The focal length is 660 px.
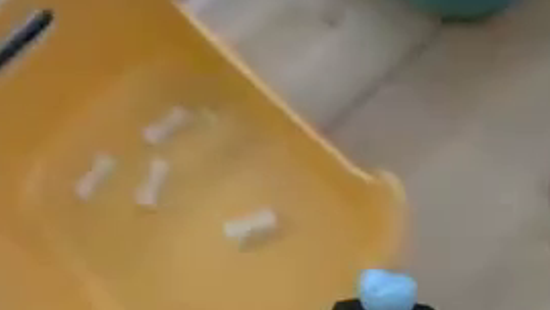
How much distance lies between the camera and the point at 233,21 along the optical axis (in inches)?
14.43

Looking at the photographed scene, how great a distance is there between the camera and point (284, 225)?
0.311 m

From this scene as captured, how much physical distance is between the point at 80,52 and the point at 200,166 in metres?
0.081

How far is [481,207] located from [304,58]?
11.9 centimetres

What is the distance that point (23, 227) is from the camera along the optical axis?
33.7cm

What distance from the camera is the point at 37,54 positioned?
12.79 inches

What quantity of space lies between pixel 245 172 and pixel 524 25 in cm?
15.5

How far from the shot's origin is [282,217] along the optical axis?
313mm

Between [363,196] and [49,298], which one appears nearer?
[363,196]

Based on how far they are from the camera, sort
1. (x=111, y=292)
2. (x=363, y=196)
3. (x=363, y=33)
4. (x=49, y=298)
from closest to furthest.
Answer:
(x=363, y=196) < (x=49, y=298) < (x=111, y=292) < (x=363, y=33)

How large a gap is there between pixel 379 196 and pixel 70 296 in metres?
0.157

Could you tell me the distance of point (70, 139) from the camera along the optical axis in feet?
1.169

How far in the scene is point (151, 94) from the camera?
35.4 cm

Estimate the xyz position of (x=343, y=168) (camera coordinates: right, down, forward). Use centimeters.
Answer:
(2.8, 0.6, 26.7)

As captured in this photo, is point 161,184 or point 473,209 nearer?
point 473,209

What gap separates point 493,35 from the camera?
12.76 inches

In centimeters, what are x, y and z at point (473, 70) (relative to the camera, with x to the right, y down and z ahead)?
(9.7, -4.1, 32.0)

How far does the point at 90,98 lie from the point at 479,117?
199 millimetres

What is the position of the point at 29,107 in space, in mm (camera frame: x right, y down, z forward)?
(-120, -23, 338)

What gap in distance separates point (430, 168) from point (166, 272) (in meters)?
0.135

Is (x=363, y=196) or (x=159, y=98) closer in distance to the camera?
(x=363, y=196)

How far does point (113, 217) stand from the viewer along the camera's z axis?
13.16 inches

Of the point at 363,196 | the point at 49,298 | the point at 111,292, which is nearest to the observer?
the point at 363,196
